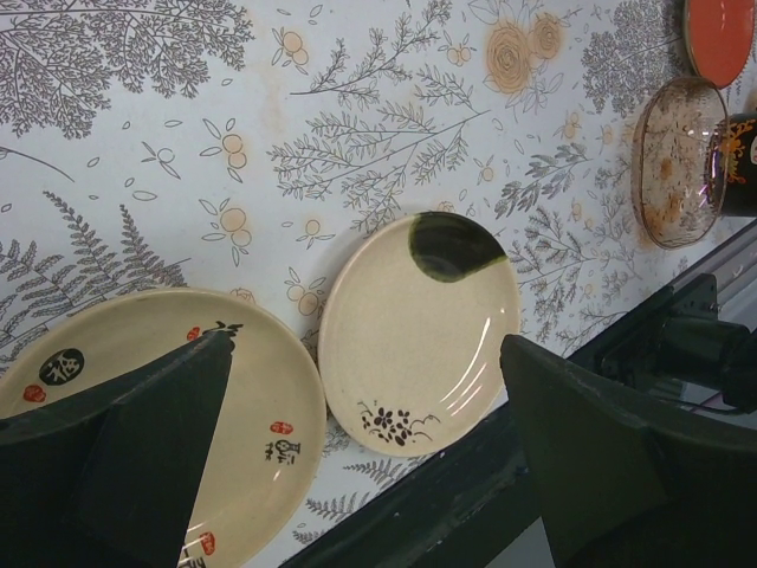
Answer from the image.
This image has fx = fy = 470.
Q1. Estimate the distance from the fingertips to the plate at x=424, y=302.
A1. 149 millimeters.

